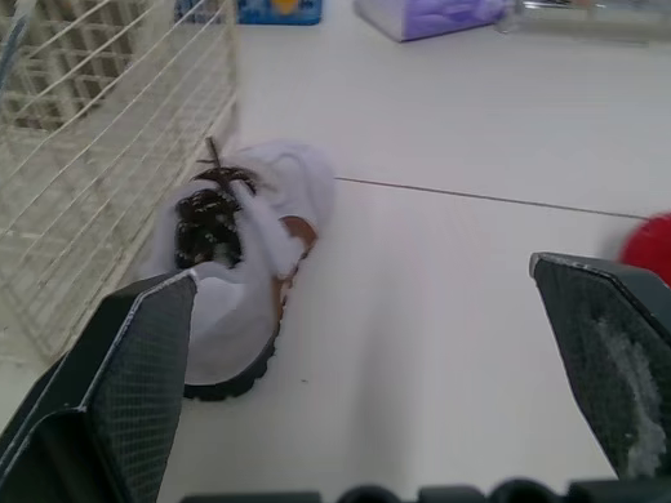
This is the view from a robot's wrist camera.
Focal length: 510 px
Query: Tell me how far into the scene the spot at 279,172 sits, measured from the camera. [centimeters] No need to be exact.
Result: The depth is 25 cm.
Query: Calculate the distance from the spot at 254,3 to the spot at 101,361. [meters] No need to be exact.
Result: 0.48 m
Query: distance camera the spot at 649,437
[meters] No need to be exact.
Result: 0.07 m from the camera.
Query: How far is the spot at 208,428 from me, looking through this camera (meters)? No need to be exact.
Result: That's 0.19 m.
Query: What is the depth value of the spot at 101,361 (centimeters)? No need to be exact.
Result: That's 6 cm.
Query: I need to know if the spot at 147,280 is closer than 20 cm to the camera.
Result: yes
